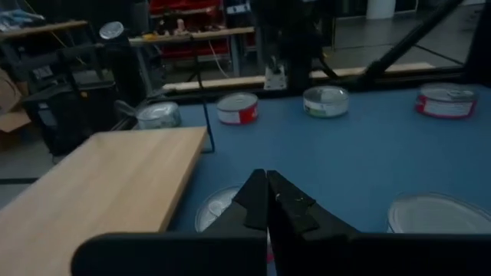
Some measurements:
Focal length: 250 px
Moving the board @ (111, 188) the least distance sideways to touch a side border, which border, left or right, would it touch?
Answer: left
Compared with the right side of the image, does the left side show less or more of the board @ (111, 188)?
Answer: more
